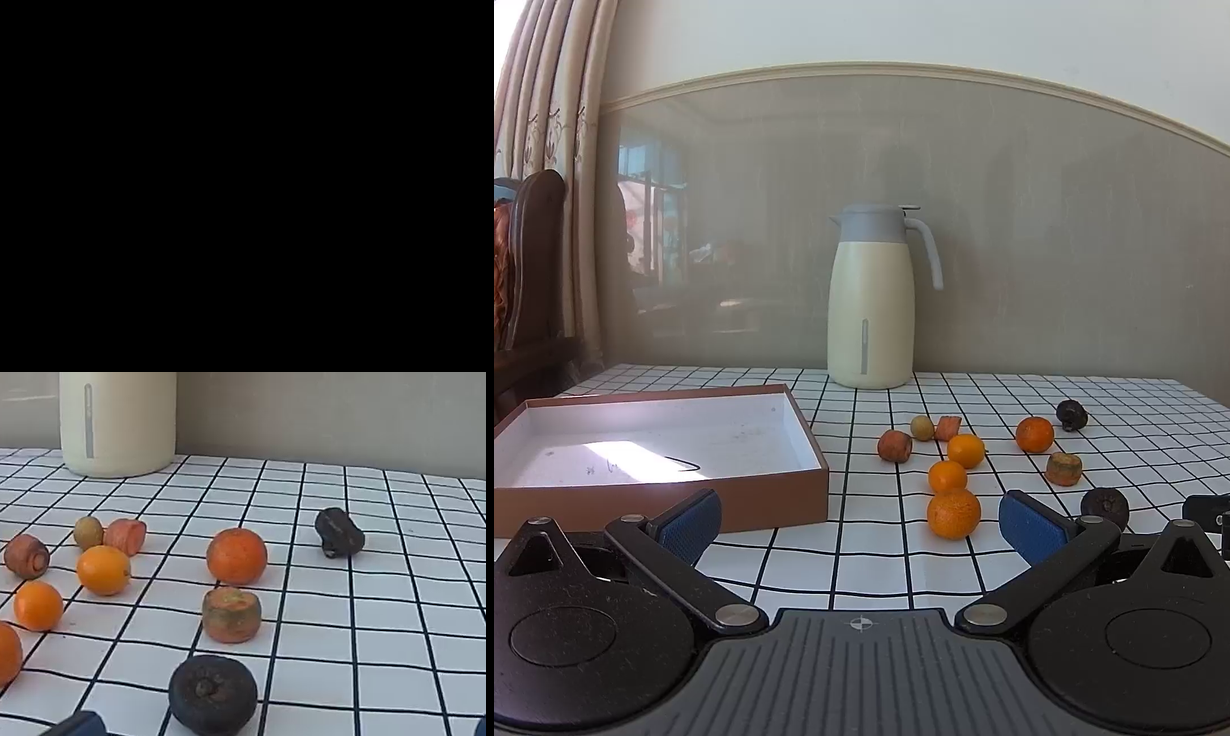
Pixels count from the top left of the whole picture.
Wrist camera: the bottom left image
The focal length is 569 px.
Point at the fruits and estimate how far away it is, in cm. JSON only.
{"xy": [109, 570], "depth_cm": 35.9}
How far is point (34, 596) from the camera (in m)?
0.315
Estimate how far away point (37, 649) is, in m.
0.310
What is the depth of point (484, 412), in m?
0.651
